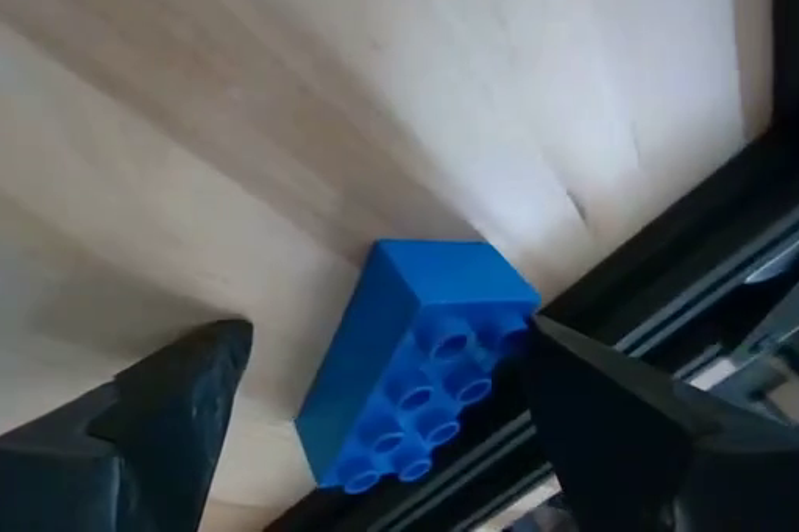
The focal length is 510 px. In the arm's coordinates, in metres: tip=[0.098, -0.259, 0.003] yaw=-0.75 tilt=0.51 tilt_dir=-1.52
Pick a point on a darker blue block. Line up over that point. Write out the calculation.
Darker blue block: pixel (419, 359)
Going straight down, the gripper lands at: (375, 340)
Gap right in the picture ≈ 0.005 m
Gap up in the picture ≈ 0.003 m
Picture right, in the arm's axes = (cos(yaw), sin(yaw)) = (cos(-0.75), sin(-0.75)) = (0.732, -0.682)
Picture up, in the arm's axes = (-sin(yaw), cos(yaw)) = (0.682, 0.732)
Move = gap right × picture right + gap up × picture up = 0.005 × (0.732, -0.682) + 0.003 × (0.682, 0.732) = (0.006, -0.001) m
New position = tip + move = (0.098, -0.259) + (0.006, -0.001) = (0.104, -0.260) m
Distance to move = √(0.006² + (-0.001)²) = 0.006 m
Lined up already (within 0.02 m)? 0.006 < 0.02, so yes
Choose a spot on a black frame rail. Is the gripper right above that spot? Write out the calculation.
Black frame rail: pixel (692, 267)
Going straight down, the gripper lands at: (375, 340)
Gap right in the picture ≈ 0.090 m
Gap up in the picture ≈ -0.005 m (measured parallel to the ground, though from here the point appears above the landing spot)
Picture right, in the arm's axes = (cos(yaw), sin(yaw)) = (cos(-0.75), sin(-0.75)) = (0.732, -0.682)
Picture up, in the arm's axes = (-sin(yaw), cos(yaw)) = (0.682, 0.732)
Move = gap right × picture right + gap up × picture up = 0.090 × (0.732, -0.682) + (-0.005) × (0.682, 0.732) = (0.062, -0.065) m
New position = tip + move = (0.098, -0.259) + (0.062, -0.065) = (0.160, -0.324) m
Distance to move = √(0.062² + (-0.065)²) = 0.090 m
Lined up (within 0.02 m)? 0.090 ≥ 0.02, so no
